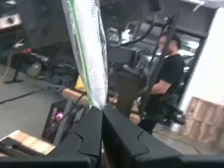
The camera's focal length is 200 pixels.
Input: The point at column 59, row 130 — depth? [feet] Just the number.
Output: 6.9
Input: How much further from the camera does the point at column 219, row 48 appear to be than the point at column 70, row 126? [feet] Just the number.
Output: 7.0
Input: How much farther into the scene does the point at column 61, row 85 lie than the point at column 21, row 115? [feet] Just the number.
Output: 6.8
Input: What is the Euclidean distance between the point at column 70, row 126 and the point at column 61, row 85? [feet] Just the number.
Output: 9.1
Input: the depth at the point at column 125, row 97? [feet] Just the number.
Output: 1.9
